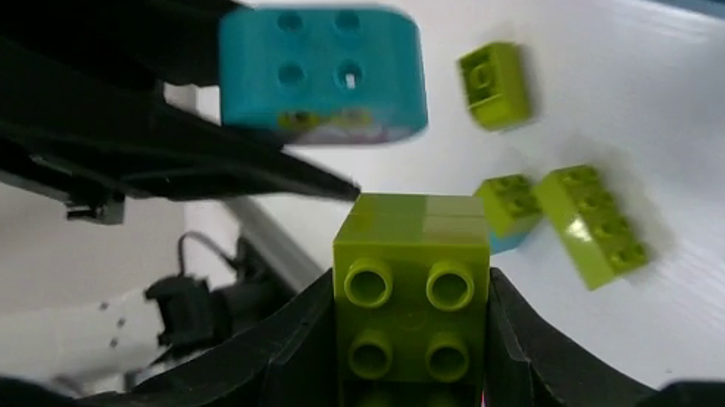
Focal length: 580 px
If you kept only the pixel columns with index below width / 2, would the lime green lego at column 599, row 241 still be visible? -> no
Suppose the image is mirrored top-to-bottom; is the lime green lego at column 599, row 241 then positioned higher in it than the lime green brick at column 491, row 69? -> yes
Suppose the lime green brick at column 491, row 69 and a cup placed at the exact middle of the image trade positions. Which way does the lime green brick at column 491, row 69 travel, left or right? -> left
